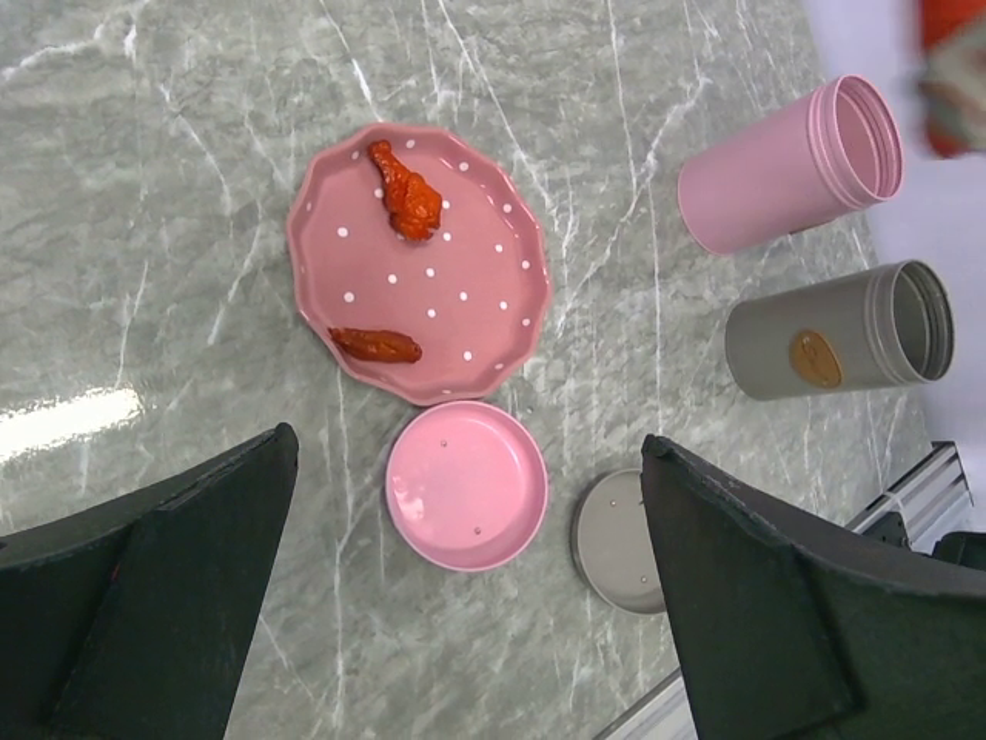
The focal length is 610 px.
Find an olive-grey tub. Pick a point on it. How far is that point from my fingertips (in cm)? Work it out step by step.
Where the fingertips would meet: at (466, 445), depth ≈ 14.9 cm
Olive-grey tub: at (840, 330), depth ≈ 49.8 cm
Ahead = object depth − fingertip depth = 49.8 − 14.9 = 34.9 cm
Right of the fingertips ≈ 29.7 cm
Down from the fingertips ≈ -5.4 cm
Straight-line distance = √(ahead² + right² + down²) = √(34.9² + 29.7² + (-5.4)²) = 46.1 cm
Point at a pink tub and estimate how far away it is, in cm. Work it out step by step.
Pixel: (786, 162)
Edges: (768, 115), (810, 227)
Size in the image = √((810 − 768)² + (227 − 115)²) = 120 px
Actual size ≈ 10.2 cm
Distance = focal length × actual size / size in the image = 610 × 10.2 / 120 = 51.9 cm
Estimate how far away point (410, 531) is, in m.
0.393
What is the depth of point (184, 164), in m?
0.362
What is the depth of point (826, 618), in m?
0.067
